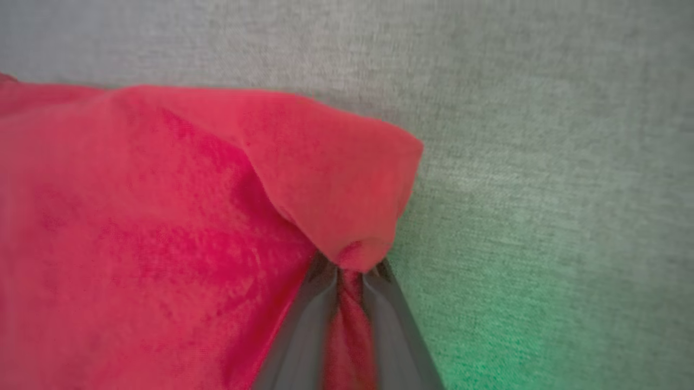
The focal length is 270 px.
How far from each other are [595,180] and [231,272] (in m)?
0.124

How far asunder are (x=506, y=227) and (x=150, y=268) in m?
0.136

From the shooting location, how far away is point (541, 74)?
8.4 cm

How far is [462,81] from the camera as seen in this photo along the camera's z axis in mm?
88

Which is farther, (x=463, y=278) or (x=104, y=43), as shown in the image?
(x=104, y=43)

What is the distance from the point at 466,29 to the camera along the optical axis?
0.089m

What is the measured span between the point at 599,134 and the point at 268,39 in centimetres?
12.0

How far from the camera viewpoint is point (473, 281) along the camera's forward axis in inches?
3.39

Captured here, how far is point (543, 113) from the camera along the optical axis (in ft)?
0.272

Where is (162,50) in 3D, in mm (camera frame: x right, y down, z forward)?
(-83, -65, 117)

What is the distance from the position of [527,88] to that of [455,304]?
74mm

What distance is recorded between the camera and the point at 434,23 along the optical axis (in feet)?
0.300

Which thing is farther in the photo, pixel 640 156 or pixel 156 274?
pixel 156 274

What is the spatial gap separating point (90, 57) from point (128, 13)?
30 mm

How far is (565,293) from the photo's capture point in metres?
0.081

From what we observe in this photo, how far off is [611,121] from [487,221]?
0.049m

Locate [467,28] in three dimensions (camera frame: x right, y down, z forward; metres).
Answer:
(0.041, -0.057, 0.089)

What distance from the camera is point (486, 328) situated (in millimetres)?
85

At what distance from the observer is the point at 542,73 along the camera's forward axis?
0.084 meters

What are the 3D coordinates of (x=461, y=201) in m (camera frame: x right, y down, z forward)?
(0.038, 0.002, 0.087)
